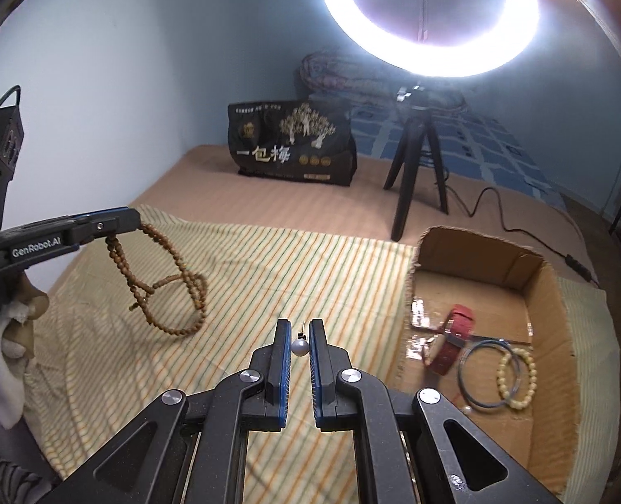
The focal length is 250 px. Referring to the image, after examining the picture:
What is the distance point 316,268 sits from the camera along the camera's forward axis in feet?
0.964

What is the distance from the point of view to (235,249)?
32.7 centimetres

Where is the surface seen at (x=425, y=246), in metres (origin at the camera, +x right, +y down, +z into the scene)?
(0.122, -0.007, 0.250)

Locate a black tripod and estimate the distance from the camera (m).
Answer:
(416, 160), 0.287 m

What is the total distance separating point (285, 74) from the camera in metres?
0.884

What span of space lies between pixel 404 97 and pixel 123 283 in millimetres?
457

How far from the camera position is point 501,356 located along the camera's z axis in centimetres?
18.3

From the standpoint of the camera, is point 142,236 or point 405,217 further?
point 142,236

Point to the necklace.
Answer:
(169, 283)

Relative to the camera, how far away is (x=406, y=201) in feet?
1.026

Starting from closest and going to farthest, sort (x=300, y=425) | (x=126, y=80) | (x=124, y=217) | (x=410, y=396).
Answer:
(x=410, y=396)
(x=124, y=217)
(x=300, y=425)
(x=126, y=80)

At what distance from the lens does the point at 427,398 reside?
6.4 centimetres

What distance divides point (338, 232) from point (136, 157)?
0.487 metres

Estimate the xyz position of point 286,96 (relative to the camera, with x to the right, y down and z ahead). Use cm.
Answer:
(-9.6, -66.9, 94.0)

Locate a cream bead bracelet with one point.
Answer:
(519, 376)

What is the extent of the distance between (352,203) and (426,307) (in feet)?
0.686

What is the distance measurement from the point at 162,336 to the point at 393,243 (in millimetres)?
296

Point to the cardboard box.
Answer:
(552, 317)

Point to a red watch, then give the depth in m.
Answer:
(453, 337), 0.158 m

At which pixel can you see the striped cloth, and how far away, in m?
(263, 276), 0.291 m

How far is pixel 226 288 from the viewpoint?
0.922 feet

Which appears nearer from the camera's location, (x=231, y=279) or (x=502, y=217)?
(x=231, y=279)

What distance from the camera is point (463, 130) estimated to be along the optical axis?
29.10 inches
